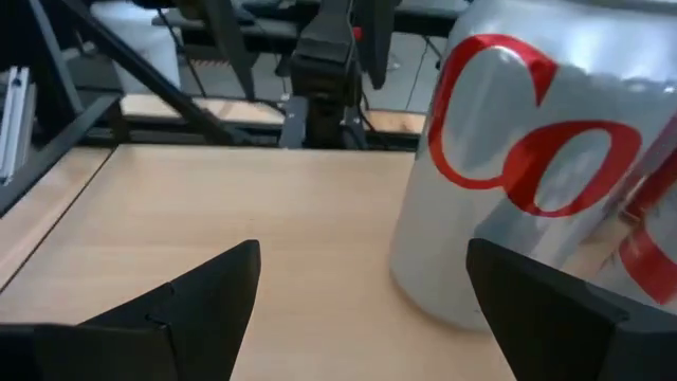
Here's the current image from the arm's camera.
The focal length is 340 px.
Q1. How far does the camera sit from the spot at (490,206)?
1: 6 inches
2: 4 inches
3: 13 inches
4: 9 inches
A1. 2: 4 inches

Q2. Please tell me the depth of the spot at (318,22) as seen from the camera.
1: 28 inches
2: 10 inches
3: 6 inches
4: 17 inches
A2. 4: 17 inches

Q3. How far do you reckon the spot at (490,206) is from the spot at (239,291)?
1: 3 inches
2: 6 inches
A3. 1: 3 inches

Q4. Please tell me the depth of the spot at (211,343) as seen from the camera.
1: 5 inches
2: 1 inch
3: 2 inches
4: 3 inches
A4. 4: 3 inches

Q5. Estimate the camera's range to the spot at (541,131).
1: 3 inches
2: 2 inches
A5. 1: 3 inches

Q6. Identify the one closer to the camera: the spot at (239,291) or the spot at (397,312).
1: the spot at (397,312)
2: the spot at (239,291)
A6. 2: the spot at (239,291)

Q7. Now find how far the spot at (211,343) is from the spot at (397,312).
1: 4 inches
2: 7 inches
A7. 1: 4 inches

